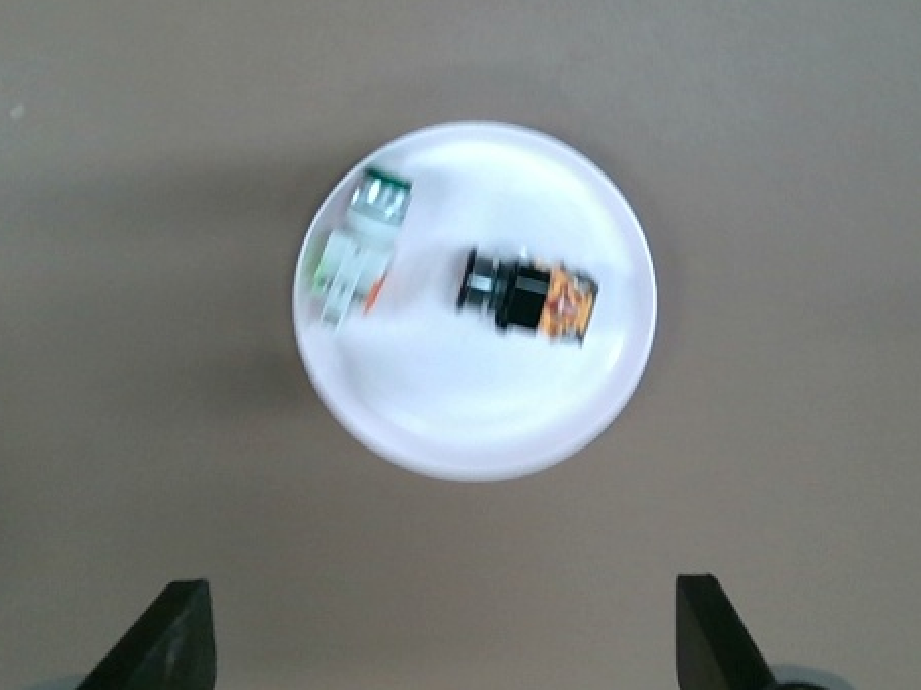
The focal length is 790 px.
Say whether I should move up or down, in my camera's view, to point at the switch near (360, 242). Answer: Looks like up.
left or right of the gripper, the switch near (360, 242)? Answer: left
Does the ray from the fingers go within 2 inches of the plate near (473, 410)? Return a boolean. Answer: True
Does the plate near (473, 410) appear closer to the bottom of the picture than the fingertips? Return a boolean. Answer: False.
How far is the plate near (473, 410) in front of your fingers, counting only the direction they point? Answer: Looks like 10.4 inches.
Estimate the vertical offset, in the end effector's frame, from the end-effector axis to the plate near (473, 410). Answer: Go 1.1 inches down.
